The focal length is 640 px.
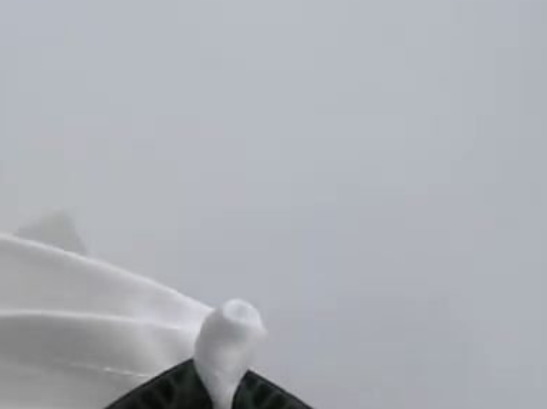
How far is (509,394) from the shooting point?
0.278 m

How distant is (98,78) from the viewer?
24.5 cm

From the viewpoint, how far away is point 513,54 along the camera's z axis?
303mm

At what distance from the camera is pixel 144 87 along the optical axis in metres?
0.250

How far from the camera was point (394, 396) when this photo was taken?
10.33 inches

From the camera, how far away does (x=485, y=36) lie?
0.300 metres
